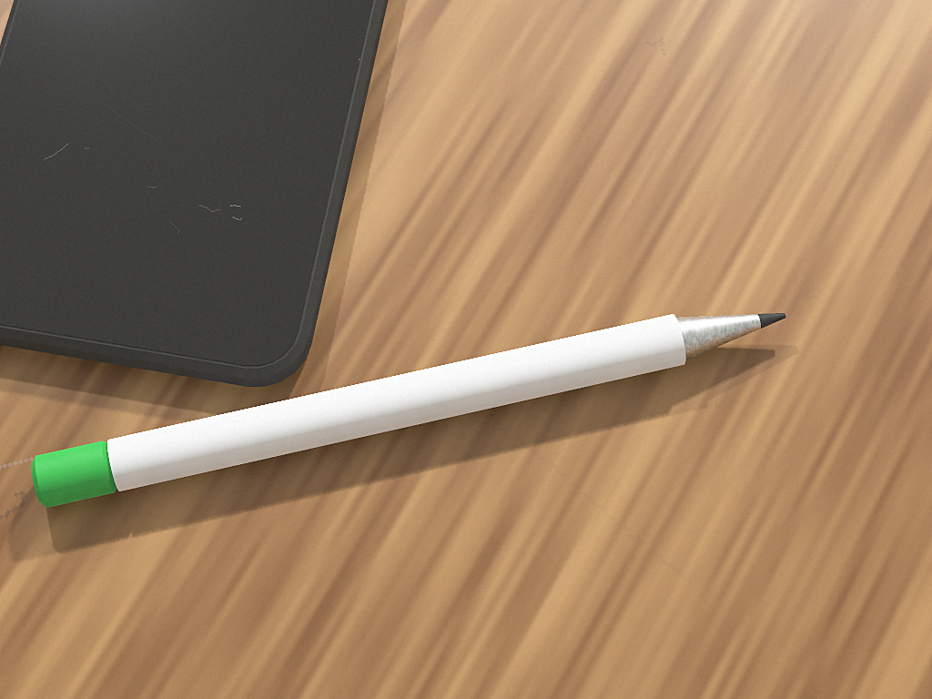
**Question:** How far is the pen located at (381, 405) away from pixel (409, 660)?
a) 0.048 metres
b) 0.025 metres
**Answer:** a

**Question:** Tell me how far into the scene the pen located at (381, 405) sits, measured from the camera.
a) 0.563 metres
b) 0.930 metres
c) 0.341 metres
**Answer:** c

**Question:** Less than 0.3 metres from the camera: is that where pixel (442, 217) is?
a) No
b) Yes
**Answer:** a

**Question:** What depth does the camera see pixel (689, 347) at?
a) 1.441 metres
b) 0.347 metres
c) 2.936 metres
d) 0.707 metres
**Answer:** b

**Question:** Is the gap between the camera and pixel (67, 481) smaller than 0.2 metres?
a) No
b) Yes
**Answer:** a

**Question:** How far into the scene is pixel (409, 660), counting from the camera?
a) 0.515 metres
b) 0.334 metres
**Answer:** b

**Question:** pixel (26, 5) further than 0.2 metres from cam
a) No
b) Yes
**Answer:** b

